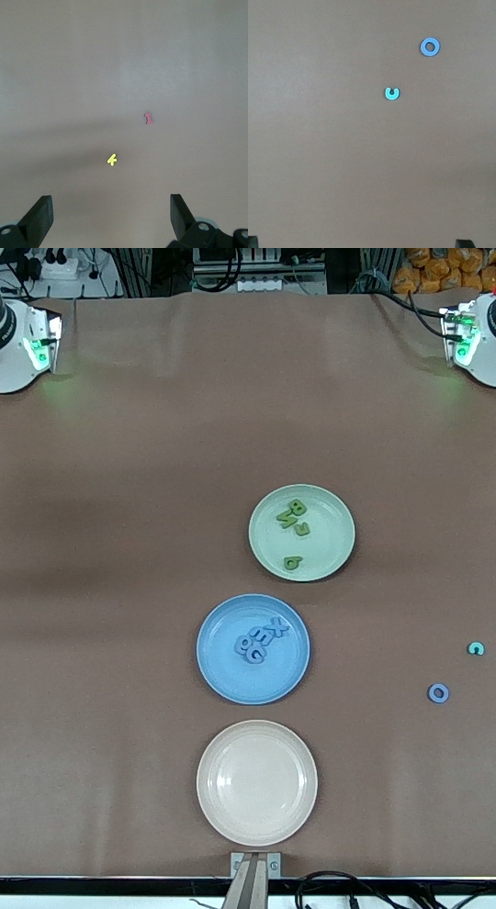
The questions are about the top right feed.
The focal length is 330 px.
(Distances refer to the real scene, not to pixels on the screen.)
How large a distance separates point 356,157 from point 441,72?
0.22 metres

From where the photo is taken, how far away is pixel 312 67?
622 millimetres

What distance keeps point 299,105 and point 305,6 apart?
0.595 feet

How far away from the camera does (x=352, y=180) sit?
63.5cm

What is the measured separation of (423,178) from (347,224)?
17.2 centimetres

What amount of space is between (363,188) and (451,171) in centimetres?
17.1

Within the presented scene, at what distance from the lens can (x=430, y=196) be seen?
0.63 meters

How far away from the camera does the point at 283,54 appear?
0.62 metres

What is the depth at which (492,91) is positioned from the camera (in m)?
0.61

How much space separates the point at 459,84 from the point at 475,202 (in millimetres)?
226

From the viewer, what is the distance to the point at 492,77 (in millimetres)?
609

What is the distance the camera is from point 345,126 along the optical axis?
0.63 metres

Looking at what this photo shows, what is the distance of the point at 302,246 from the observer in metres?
0.65

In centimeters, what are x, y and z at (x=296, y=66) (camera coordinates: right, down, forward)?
(-14.0, -10.6, 62.3)

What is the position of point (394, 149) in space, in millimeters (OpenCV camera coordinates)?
(43, 48, 627)

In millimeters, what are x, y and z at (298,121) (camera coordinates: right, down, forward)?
(-138, -4, 631)

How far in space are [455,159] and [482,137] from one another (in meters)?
0.07

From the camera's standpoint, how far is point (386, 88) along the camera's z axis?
0.62m
